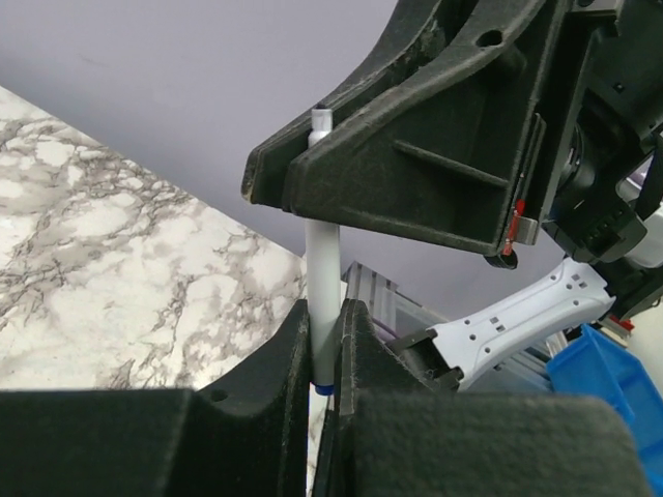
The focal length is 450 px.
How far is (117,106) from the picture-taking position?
0.663 m

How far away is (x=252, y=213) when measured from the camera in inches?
28.22

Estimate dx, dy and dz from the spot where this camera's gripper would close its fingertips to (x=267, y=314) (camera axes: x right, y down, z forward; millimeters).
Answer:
(-79, 63, 421)

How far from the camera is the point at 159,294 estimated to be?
0.504 m

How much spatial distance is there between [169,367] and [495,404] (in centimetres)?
46.0

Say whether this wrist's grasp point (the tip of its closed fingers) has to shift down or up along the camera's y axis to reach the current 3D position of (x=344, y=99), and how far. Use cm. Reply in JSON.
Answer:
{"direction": "up", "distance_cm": 6.2}

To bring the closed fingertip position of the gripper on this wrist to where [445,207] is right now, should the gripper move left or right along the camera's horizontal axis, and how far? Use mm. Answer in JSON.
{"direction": "right", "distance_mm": 38}

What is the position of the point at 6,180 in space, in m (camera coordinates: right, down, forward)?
(-0.358, -0.075, 0.508)

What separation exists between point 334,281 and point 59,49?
696 mm

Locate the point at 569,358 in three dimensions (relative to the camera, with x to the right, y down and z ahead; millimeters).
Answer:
(441, 205, 806)

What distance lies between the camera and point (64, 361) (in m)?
0.396

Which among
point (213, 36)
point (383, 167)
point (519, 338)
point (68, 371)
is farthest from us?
point (213, 36)

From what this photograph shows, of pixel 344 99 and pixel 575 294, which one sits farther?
pixel 575 294

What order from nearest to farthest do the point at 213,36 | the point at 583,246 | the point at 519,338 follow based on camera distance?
1. the point at 583,246
2. the point at 519,338
3. the point at 213,36

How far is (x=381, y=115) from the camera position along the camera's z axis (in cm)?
11.5

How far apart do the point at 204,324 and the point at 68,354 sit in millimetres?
138

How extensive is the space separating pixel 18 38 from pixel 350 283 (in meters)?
0.579

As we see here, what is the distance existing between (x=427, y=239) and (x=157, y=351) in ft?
1.269

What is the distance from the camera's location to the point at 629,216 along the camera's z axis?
245mm

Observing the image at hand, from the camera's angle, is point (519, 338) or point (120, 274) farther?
point (120, 274)

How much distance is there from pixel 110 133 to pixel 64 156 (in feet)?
0.378

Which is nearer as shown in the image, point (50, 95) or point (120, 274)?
point (120, 274)

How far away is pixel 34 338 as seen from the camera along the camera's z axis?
0.398 metres

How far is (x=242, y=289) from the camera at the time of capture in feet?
1.901

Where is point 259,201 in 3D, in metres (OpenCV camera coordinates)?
(-0.017, -0.011, 0.109)

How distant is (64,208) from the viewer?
1.713 ft

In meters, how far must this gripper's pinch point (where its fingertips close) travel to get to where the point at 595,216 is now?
0.189
